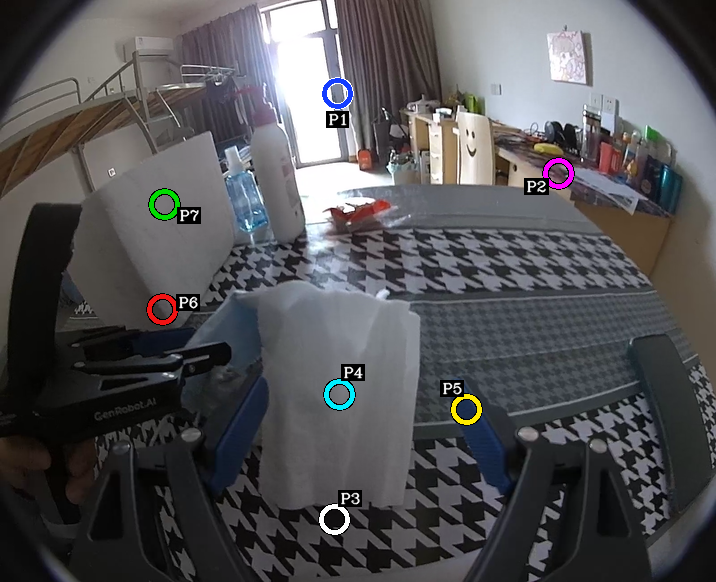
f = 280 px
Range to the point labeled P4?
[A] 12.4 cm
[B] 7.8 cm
[A] 12.4 cm
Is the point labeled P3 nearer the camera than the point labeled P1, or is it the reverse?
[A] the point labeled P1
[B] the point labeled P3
[B] the point labeled P3
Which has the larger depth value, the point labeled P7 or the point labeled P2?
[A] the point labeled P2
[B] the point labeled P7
[A] the point labeled P2
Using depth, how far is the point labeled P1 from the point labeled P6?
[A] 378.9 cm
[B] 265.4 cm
[A] 378.9 cm
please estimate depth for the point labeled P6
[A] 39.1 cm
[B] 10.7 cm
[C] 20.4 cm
[C] 20.4 cm
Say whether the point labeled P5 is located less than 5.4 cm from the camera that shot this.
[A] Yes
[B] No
[B] No
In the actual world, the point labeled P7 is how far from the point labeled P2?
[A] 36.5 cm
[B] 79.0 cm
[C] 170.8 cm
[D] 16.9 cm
[B] 79.0 cm
